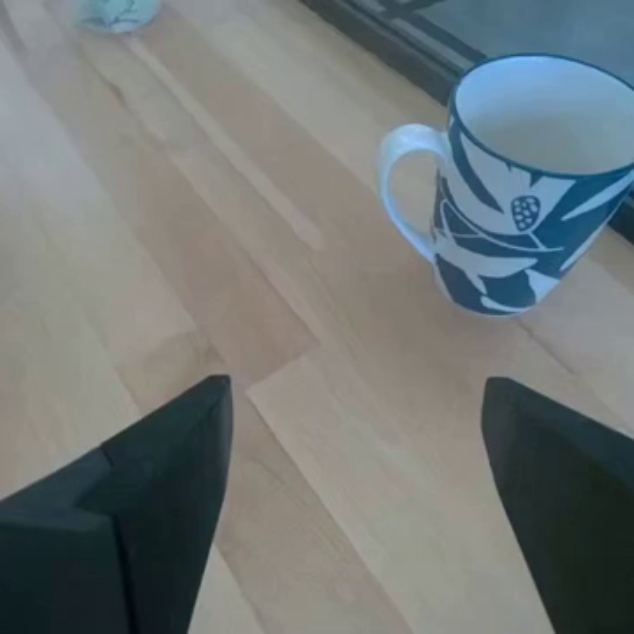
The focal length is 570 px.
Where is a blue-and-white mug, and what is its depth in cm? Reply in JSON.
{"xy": [538, 176], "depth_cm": 22.0}
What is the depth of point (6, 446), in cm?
26.5
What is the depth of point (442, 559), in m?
0.24
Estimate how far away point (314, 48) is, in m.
0.47
